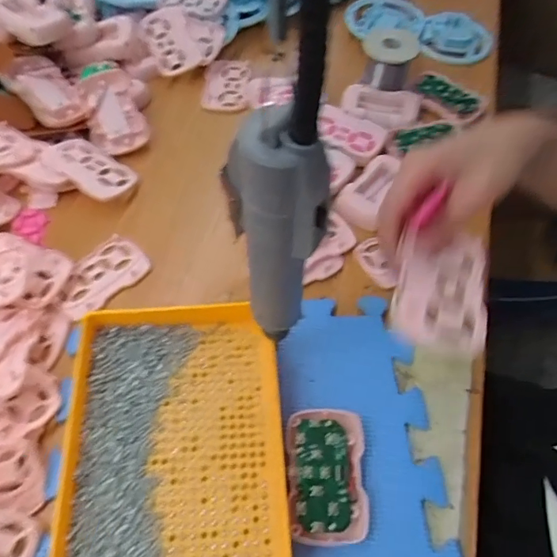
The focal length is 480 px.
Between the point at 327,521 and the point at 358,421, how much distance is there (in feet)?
0.238

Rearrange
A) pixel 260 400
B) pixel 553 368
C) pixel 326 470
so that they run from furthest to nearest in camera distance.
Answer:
pixel 553 368
pixel 260 400
pixel 326 470

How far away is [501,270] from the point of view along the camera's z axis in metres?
0.885

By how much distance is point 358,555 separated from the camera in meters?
0.327

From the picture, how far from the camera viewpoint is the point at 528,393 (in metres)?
0.470

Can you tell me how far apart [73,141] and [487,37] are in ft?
1.801

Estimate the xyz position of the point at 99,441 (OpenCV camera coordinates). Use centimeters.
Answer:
(-12.8, 11.6, 34.4)

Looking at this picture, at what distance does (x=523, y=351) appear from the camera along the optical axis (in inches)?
49.36

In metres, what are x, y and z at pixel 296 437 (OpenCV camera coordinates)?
(0.013, 0.116, 0.351)

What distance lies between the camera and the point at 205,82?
596 millimetres

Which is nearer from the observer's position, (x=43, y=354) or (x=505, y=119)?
(x=505, y=119)

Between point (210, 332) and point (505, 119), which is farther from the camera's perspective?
point (210, 332)

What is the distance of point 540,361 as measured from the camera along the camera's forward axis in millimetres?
1253

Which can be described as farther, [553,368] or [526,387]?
[553,368]

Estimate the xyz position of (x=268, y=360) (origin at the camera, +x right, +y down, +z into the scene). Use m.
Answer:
(-0.008, 0.066, 0.389)

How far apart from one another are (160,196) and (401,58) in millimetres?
309

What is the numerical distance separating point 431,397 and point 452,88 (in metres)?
0.383

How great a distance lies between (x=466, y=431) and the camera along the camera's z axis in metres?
0.382

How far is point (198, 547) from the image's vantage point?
0.319 metres

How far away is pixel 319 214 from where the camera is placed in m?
0.214

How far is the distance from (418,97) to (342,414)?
1.306 ft

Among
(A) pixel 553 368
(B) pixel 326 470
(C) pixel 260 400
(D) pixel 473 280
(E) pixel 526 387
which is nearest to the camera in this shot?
(D) pixel 473 280

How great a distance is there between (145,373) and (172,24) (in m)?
0.442
